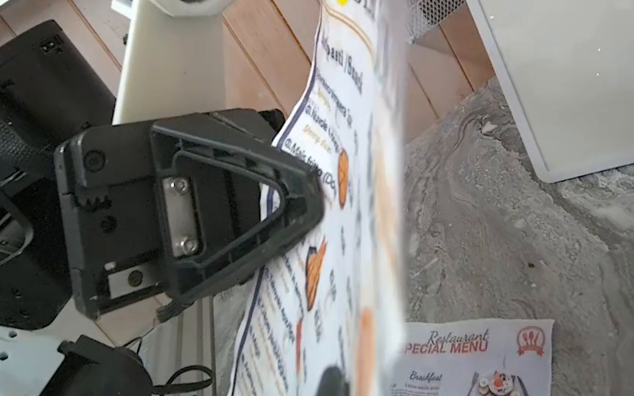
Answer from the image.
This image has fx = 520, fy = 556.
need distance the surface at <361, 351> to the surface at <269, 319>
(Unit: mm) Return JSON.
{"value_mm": 87}
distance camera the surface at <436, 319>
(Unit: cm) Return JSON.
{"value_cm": 45.1}
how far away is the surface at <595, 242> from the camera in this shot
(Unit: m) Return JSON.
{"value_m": 0.399}
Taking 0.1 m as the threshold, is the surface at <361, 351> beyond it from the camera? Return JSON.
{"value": false}
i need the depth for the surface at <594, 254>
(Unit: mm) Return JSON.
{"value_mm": 393}
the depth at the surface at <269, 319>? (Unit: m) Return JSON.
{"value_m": 0.167}
